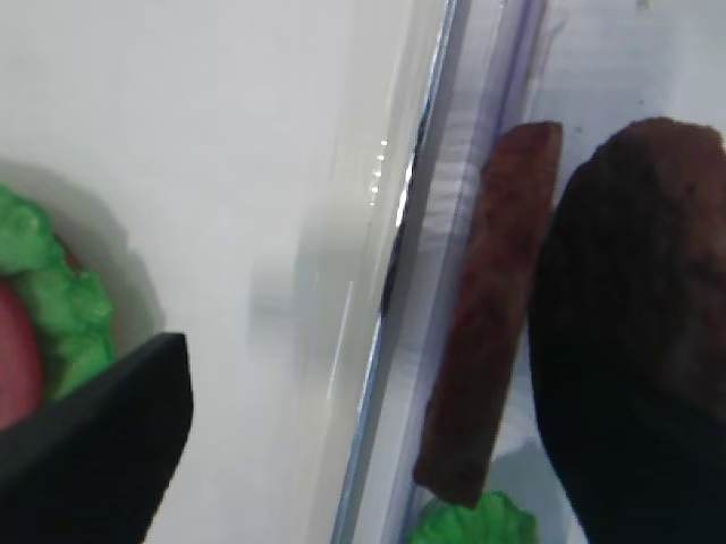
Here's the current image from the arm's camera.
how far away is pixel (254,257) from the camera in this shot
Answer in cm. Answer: 18.6 cm.
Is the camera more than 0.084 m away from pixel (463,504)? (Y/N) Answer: Y.
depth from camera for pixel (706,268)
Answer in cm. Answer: 9.2 cm.
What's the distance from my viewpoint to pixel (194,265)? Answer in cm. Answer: 18.7 cm.
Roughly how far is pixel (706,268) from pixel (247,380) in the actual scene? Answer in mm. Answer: 148 mm.
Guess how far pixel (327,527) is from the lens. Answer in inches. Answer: 8.2 in.
